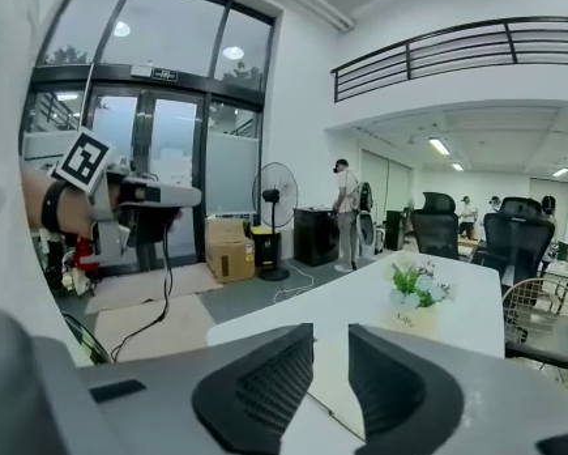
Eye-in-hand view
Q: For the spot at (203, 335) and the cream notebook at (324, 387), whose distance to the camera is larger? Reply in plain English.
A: Comparing how far the spot at (203, 335) and the cream notebook at (324, 387) are from the camera, the farther is the spot at (203, 335).
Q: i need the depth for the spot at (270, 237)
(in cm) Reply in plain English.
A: The z-distance from the camera to the spot at (270, 237) is 291.4 cm.
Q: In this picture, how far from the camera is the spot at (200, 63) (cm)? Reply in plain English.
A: The spot at (200, 63) has a depth from the camera of 247.7 cm.
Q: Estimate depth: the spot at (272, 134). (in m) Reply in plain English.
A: Measured from the camera, the spot at (272, 134) is 3.015 m away.
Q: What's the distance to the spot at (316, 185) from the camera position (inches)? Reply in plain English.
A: In camera coordinates, the spot at (316, 185) has a depth of 140.1 in.
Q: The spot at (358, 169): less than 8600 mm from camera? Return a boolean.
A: True
